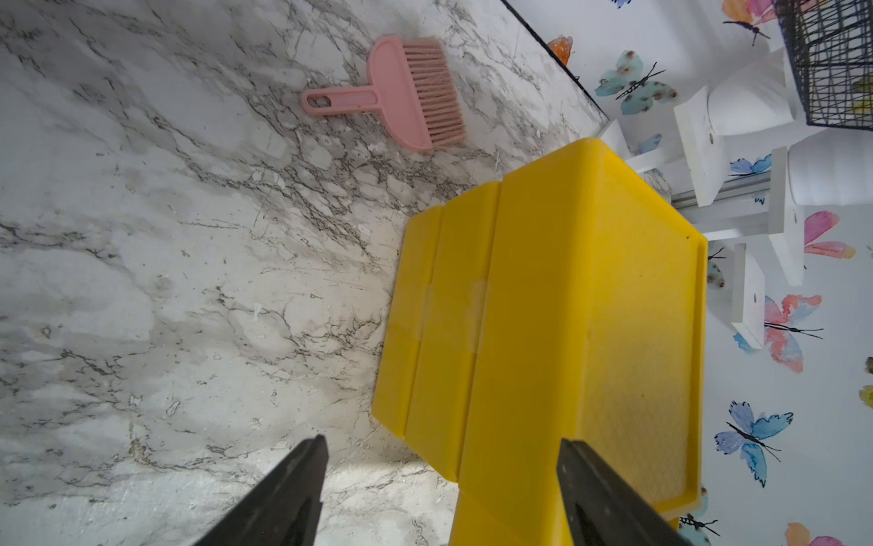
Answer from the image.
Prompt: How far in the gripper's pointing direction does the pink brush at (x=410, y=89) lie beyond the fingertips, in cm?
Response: 34

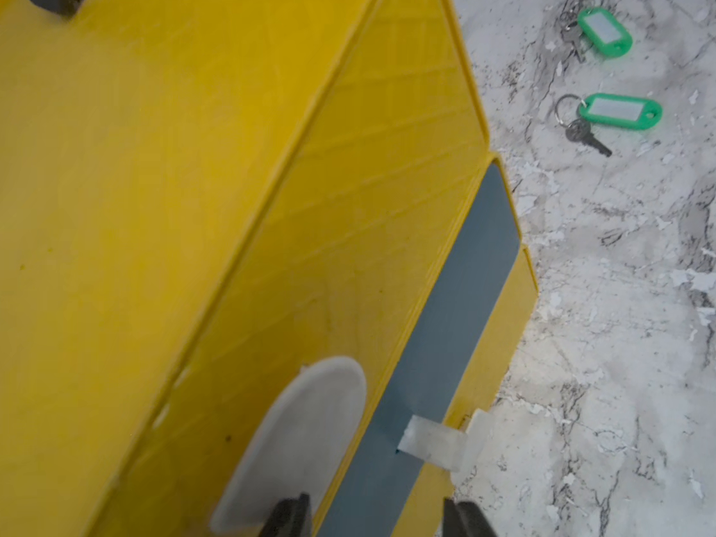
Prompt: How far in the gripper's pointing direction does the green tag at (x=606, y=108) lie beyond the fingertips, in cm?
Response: 23

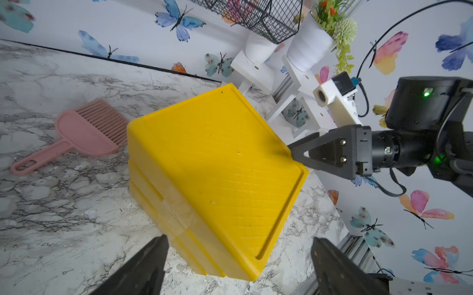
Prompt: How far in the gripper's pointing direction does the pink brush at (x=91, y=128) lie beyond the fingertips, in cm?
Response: 27

